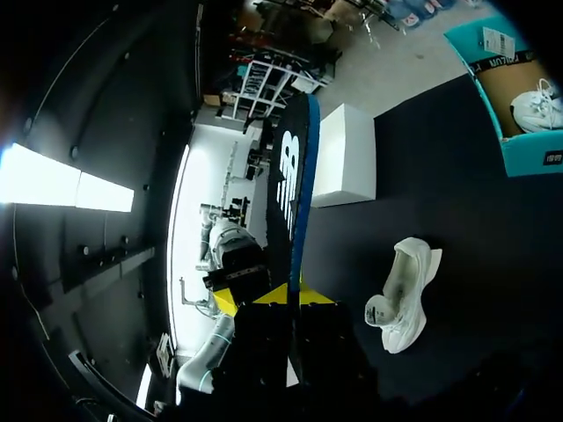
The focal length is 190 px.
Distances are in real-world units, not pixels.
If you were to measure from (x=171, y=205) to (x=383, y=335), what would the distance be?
4.946m

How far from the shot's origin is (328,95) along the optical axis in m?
2.597

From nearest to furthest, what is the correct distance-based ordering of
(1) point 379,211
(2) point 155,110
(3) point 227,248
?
1. (3) point 227,248
2. (1) point 379,211
3. (2) point 155,110

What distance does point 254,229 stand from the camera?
2177 mm

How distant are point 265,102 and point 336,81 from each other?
69.78 inches

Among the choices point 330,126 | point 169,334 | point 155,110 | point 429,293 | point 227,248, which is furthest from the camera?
point 169,334

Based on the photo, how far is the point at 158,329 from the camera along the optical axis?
362.8 centimetres

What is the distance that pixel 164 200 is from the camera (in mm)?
3879

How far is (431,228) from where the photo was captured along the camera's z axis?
0.348 meters

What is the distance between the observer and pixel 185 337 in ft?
12.987

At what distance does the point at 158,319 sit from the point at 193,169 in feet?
14.712

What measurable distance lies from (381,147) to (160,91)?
461.0 cm

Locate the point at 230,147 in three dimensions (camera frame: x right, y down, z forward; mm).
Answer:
(-1701, -1844, 4483)

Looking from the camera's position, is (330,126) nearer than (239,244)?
No

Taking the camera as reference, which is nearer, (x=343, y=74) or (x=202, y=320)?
(x=343, y=74)

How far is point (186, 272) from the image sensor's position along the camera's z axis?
162.73 inches

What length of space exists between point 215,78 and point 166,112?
2.048 metres

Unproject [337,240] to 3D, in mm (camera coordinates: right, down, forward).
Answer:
(163, 92, 693)

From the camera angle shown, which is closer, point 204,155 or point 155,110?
point 155,110

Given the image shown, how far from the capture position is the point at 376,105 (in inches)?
61.79

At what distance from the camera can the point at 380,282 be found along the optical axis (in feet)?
1.526

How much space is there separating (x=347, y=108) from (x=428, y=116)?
0.857ft

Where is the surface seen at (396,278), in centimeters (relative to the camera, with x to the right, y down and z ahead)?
(22.5, 13.7, 35.0)
